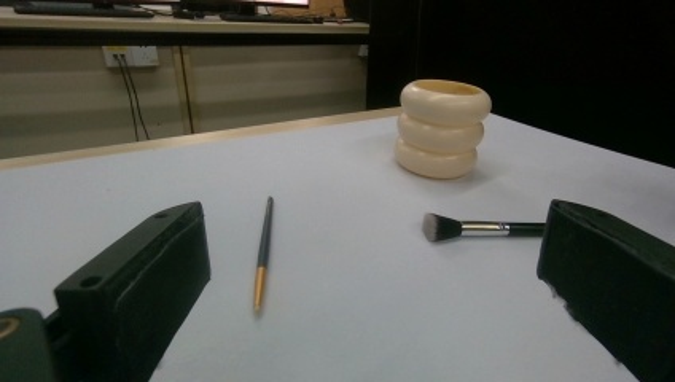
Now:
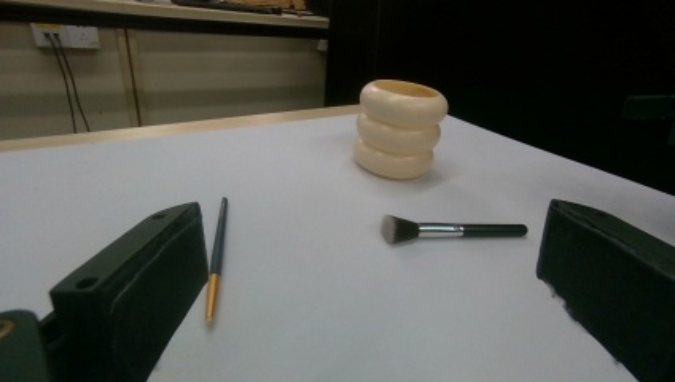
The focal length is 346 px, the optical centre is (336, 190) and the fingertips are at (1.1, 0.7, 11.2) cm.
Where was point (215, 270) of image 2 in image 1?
[262, 263]
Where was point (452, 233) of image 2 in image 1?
[497, 231]
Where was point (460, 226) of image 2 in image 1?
[506, 225]
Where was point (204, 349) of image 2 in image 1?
[252, 335]
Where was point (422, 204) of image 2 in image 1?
[466, 203]
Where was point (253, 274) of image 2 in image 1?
[297, 269]
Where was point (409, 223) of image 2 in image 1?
[452, 222]
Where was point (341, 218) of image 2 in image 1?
[382, 217]
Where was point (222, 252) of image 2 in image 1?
[268, 248]
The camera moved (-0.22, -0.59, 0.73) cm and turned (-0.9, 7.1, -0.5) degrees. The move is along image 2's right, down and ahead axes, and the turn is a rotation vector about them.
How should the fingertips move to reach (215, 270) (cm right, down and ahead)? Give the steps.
In image 1: (262, 263)
Lens distortion: small
With the camera's turn undone = (262, 263) rotated by (0.9, -7.1, 0.5) degrees = (215, 259)
Shift in y = 259 − 270 = -11 px
Pixels from centre = 259 − 190 = 69 px
Depth = (focal length × move down − pixels from centre × move ahead) ÷ shift = (346 × (-0.59) − 69 × 0.73) ÷ (-11) = (-204.14 − 50.37) ÷ (-11) = -254.51 ÷ (-11) = 23.1 cm
Right of the camera = (x − centre x) × depth ÷ focal length = (215 − 336) × 23.1 ÷ 346 = -8.1 cm
Down from the camera = (y − centre y) × depth ÷ focal length = (270 − 190) × 23.1 ÷ 346 = 5.3 cm
From the fingertips = (right, down, depth) − fingertips = (-8.1, 5.3, 23.1) − (1.1, 0.7, 11.2) = (-9.2, 4.6, 11.9) cm
Would closing now pinch that exact spot? no
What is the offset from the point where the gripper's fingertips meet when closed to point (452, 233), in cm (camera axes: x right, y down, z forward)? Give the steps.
In image 1: (497, 231)
Lens distortion: small
With the camera's turn undone = (497, 231) rotated by (0.9, -7.1, 0.5) degrees = (447, 225)
Shift in y = 225 − 233 = -8 px, too small to triangulate
Estimated depth ≈ 31.3 cm
Right of the camera = (x − centre x) × depth ÷ focal length = (452 − 336) × 31.3 ÷ 346 = 10.5 cm
Down from the camera = (y − centre y) × depth ÷ focal length = (233 − 190) × 31.3 ÷ 346 = 3.9 cm
From the fingertips = (right, down, depth) − fingertips = (10.5, 3.9, 31.3) − (1.1, 0.7, 11.2) = (9.4, 3.2, 20.1) cm
Would closing now pinch that exact spot? no
